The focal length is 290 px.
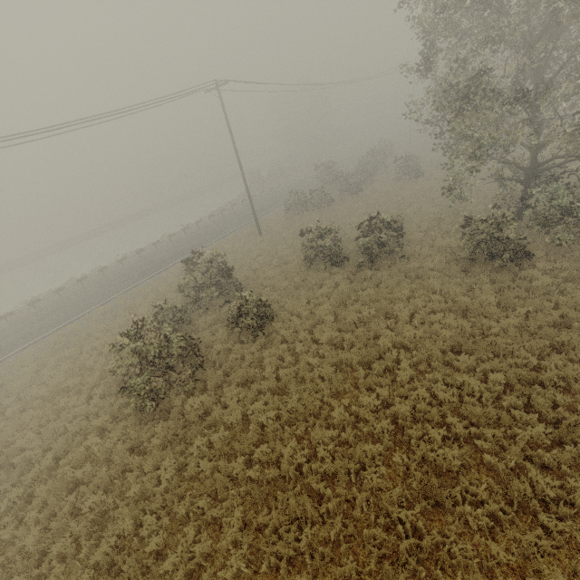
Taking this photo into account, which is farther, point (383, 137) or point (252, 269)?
point (383, 137)

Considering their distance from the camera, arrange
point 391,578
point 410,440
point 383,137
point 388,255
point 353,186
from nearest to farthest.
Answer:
point 391,578 → point 410,440 → point 388,255 → point 353,186 → point 383,137

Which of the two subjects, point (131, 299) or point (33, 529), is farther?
point (131, 299)

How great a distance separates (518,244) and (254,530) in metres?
15.0

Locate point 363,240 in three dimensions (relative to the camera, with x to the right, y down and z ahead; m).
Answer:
(4.10, -2.74, 16.11)

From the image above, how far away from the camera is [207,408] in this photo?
1083 centimetres

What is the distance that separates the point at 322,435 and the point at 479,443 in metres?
4.08

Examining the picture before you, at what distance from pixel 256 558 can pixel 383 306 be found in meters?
9.69

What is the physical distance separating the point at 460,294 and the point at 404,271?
116 inches

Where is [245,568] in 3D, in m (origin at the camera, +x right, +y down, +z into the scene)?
(-0.98, 6.12, 6.37)

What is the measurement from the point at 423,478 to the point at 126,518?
7.81 m

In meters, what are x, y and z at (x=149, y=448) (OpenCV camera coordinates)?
(-4.69, 5.30, 9.72)

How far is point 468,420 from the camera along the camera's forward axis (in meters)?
8.11

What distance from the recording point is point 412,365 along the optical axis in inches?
408

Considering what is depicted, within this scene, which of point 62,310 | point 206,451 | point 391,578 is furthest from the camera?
point 62,310

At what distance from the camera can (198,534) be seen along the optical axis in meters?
7.51

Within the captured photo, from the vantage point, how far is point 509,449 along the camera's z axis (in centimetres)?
714

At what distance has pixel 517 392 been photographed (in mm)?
8375

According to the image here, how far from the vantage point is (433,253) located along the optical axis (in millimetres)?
16297

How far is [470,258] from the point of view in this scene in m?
14.3

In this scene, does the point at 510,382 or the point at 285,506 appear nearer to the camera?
the point at 285,506
